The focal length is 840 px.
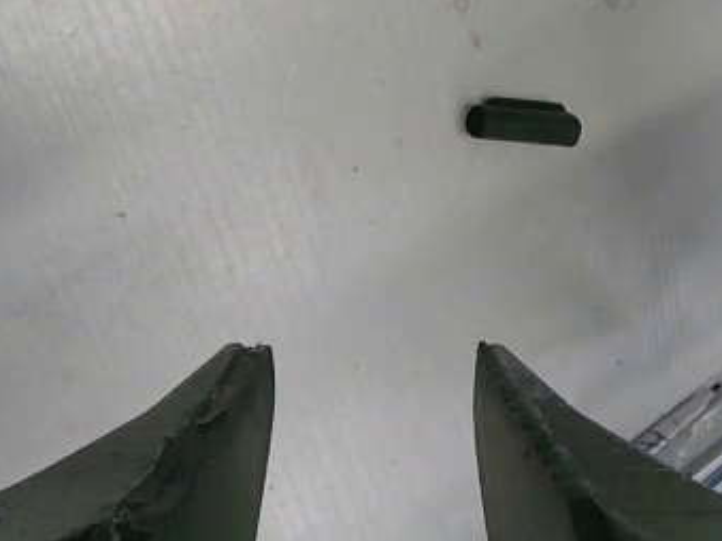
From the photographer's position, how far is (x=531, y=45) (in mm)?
275

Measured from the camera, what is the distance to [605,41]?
292 mm

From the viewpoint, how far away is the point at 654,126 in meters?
0.316

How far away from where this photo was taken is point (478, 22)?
26.2 cm

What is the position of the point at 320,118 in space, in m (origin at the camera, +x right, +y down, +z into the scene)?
(-0.012, -0.044, 0.243)

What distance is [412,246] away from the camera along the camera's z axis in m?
0.271

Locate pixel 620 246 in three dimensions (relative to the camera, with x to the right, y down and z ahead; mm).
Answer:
(101, -10, 323)

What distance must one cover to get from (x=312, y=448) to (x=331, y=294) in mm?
52

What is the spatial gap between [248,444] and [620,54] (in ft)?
0.751

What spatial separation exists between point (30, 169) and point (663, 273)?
247mm

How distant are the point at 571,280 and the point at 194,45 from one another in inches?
6.60

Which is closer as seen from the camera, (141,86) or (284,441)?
(141,86)

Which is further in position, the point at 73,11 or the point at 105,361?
the point at 105,361

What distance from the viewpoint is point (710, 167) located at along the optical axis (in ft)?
1.111

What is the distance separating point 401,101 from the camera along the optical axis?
25.5cm

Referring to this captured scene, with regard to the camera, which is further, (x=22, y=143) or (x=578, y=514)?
(x=22, y=143)

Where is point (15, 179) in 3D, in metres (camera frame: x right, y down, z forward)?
(-0.084, -0.022, 0.204)

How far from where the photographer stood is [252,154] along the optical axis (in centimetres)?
23.4

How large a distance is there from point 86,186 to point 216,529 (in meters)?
0.134

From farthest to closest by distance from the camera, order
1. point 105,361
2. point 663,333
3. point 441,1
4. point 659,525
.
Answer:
point 663,333, point 441,1, point 105,361, point 659,525

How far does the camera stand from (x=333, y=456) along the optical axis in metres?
0.277

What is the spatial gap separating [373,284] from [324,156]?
0.046 metres

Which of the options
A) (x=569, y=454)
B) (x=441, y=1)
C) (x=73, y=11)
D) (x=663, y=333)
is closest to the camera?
(x=569, y=454)
